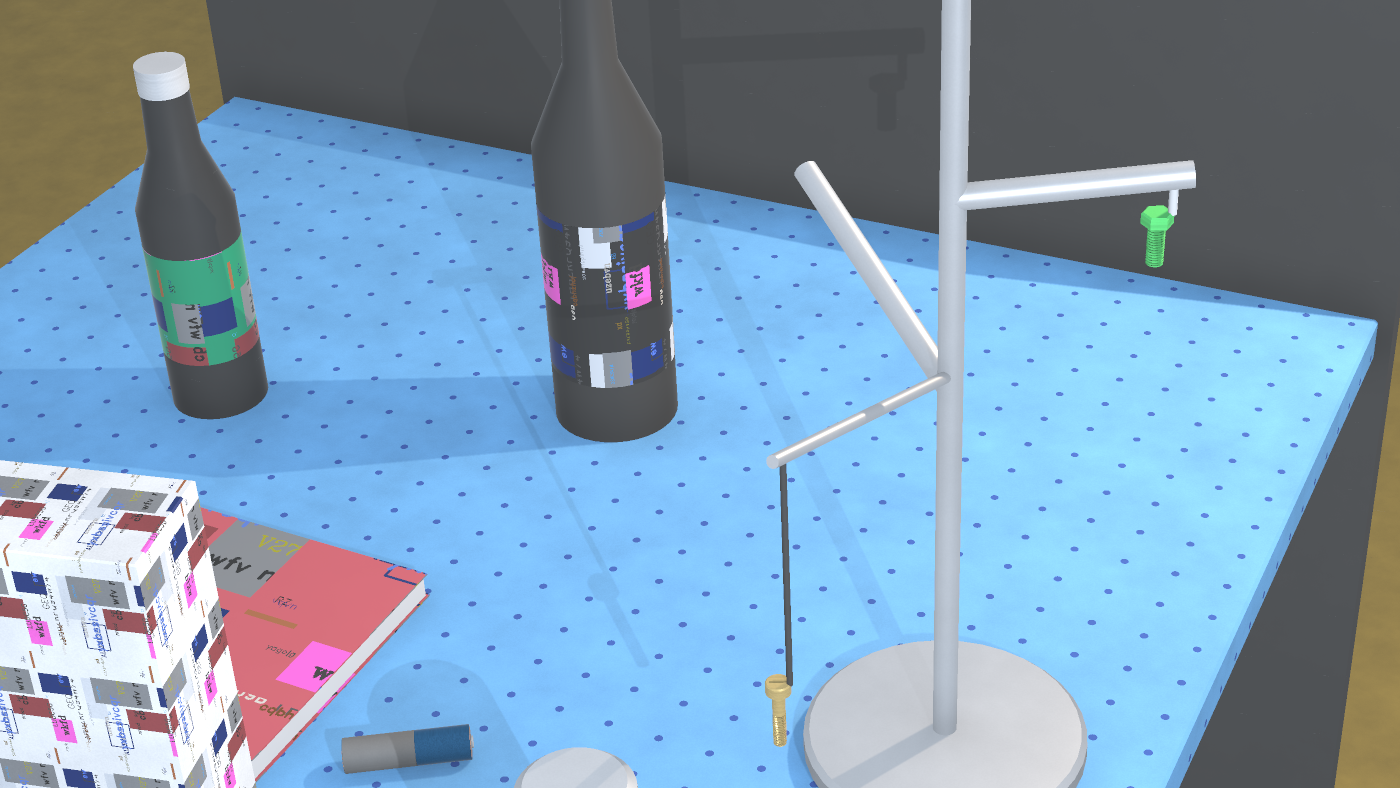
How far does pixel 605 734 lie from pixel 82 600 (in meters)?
0.38

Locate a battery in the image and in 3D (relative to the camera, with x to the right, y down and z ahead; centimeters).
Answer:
(407,748), at (-14.8, 17.9, 120.9)

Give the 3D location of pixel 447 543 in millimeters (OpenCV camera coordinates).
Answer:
(-145, 86, 1376)

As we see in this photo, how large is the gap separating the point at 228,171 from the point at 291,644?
0.58 m

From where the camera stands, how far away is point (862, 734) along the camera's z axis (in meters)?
1.21

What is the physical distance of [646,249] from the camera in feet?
4.56

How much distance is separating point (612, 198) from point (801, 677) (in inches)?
11.70

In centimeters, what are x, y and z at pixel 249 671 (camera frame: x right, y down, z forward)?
(-23.9, 14.7, 126.5)

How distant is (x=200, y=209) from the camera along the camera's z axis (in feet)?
4.65

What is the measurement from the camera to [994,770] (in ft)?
3.87

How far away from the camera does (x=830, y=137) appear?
5.386ft

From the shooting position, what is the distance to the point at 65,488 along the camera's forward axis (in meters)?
0.95

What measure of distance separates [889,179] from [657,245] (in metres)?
0.29

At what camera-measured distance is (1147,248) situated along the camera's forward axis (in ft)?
3.43

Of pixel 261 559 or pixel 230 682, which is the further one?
pixel 261 559

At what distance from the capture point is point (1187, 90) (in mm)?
1503

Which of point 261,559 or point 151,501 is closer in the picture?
point 151,501

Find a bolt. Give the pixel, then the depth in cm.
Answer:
(778,695), 102.1 cm

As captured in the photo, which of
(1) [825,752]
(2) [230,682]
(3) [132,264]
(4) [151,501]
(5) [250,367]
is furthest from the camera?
(3) [132,264]
